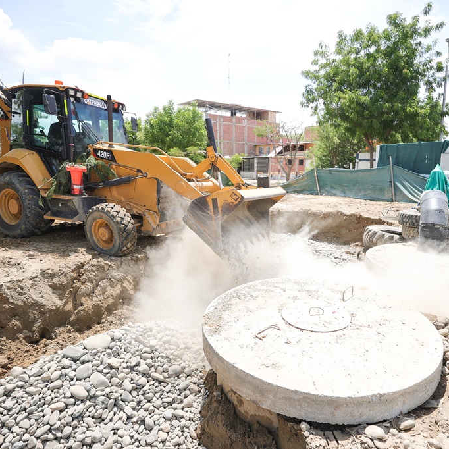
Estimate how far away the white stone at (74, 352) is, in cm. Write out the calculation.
Endpoints: (63, 349), (82, 356)
Real span ~ 22.2 cm
Apparent span = sqrt((82 - 63)**2 + (356 - 349)**2) = 20 px
Focal length ~ 320 px
Depth = focal length * real span / apparent span = 320 * 22.2 / 20 = 355.2 cm
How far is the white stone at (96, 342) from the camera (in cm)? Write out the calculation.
Endpoints: (82, 344), (111, 340)
Real span ~ 33.9 cm
Apparent span = sqrt((111 - 82)**2 + (344 - 340)**2) = 29 px
Depth = focal length * real span / apparent span = 320 * 33.9 / 29 = 374.1 cm
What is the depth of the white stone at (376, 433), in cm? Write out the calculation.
Endpoints: (366, 427), (386, 439)
Real span ~ 15.8 cm
Apparent span = sqrt((386 - 366)**2 + (439 - 427)**2) = 23 px
Depth = focal length * real span / apparent span = 320 * 15.8 / 23 = 219.8 cm
